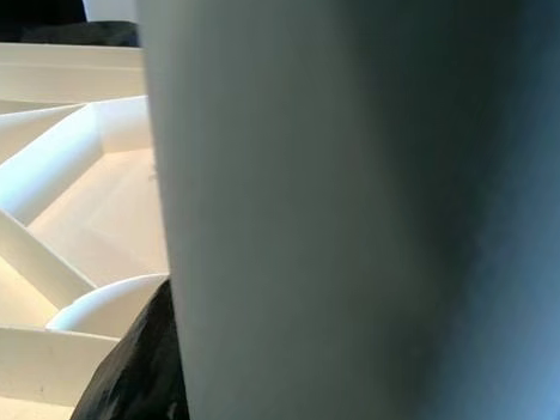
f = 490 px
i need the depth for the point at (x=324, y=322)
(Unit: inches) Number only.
2.1
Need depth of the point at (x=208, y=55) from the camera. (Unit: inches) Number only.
1.9
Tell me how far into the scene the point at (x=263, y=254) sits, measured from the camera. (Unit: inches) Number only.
2.0
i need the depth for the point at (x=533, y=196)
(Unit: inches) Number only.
1.7
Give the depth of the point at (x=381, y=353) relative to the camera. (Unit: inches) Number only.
2.0
